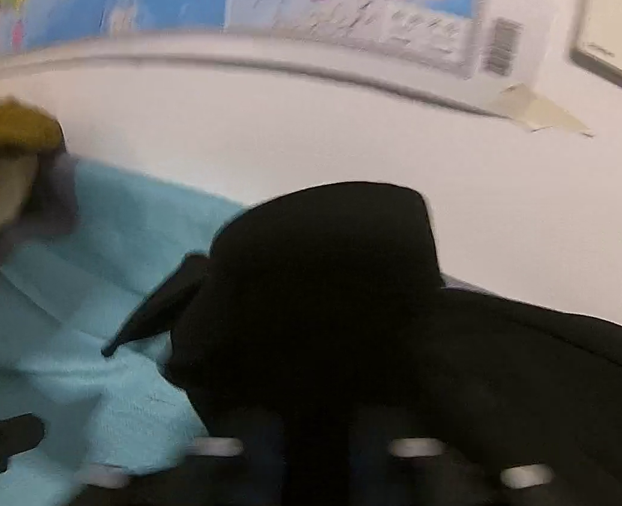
depth order the spot at <254, 1> vs the spot at <26, 420> - farther	spot at <254, 1>
the spot at <445, 239> to the spot at <496, 197> straight line (millimeters)	46
measured depth of the spot at <496, 197> (millimeters)	202
more remote of the spot at <230, 198> and the spot at <445, 239>	spot at <230, 198>
distance from camera to the spot at <149, 165> (millimeters)	308
camera depth of the spot at <206, 23> (millimeters)	214
